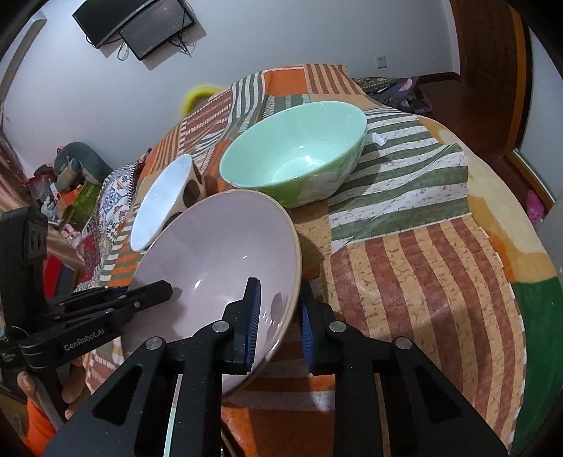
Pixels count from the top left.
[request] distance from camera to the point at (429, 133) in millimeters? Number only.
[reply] 171
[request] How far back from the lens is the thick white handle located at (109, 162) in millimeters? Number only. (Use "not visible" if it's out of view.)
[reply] not visible
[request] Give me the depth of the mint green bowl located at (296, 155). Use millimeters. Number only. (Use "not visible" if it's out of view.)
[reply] 236
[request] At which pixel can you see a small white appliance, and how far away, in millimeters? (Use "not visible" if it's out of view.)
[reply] not visible
